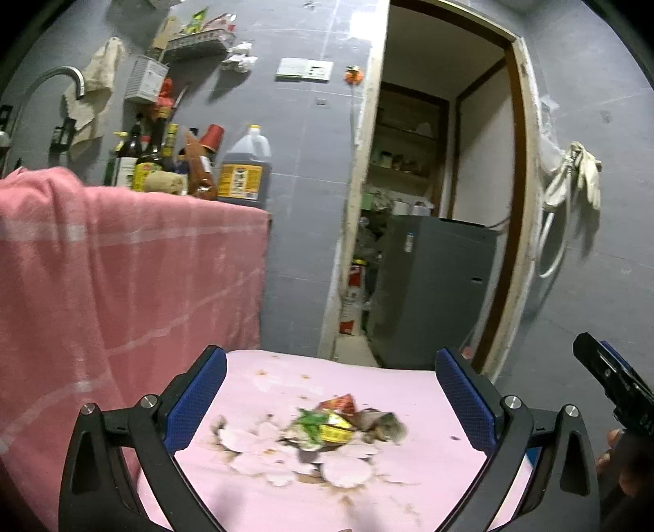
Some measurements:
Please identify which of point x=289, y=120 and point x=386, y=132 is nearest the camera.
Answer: Point x=289, y=120
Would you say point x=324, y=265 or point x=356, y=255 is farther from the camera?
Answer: Point x=356, y=255
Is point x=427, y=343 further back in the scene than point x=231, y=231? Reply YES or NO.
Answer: YES
